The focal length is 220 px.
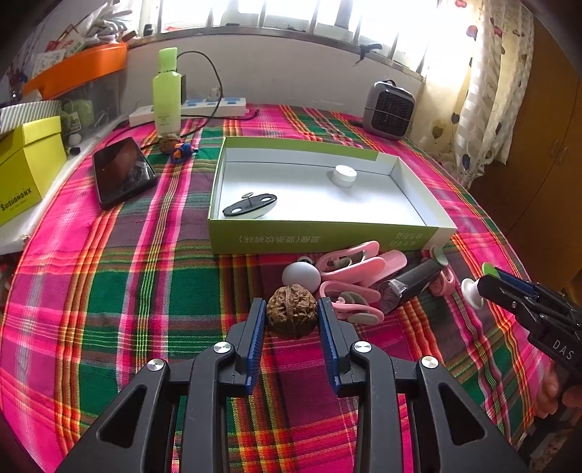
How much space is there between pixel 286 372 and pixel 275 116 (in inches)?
17.84

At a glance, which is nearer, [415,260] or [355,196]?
[415,260]

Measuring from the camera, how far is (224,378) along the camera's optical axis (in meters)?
0.07

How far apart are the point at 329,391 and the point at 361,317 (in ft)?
0.17

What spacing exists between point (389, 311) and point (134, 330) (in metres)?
0.18

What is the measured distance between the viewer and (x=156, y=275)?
0.15 m

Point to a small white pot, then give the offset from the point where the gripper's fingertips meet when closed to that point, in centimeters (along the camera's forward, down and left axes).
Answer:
(343,175), offset (11.0, -11.7, -6.0)

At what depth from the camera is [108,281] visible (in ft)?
0.43

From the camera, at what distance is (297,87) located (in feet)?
1.71

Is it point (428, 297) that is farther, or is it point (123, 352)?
point (428, 297)

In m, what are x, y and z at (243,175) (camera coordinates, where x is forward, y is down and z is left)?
(0.239, -0.080, 0.054)

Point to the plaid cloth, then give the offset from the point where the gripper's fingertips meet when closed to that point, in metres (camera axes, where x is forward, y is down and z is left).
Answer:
(108,291), offset (-0.004, -0.001, 0.139)

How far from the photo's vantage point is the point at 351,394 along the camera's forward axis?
2.53 inches

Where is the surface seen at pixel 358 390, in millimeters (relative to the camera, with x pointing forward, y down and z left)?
(64, 50, -23)

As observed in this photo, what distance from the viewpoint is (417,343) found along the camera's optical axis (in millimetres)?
142

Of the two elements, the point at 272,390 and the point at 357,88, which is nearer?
the point at 272,390

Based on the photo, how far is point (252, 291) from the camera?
15.3 cm

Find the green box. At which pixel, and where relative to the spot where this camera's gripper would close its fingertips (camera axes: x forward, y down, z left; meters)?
(320, 238), offset (0.038, -0.041, -0.022)

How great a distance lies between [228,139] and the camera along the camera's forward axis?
0.23m

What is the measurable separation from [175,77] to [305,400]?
1.359 feet
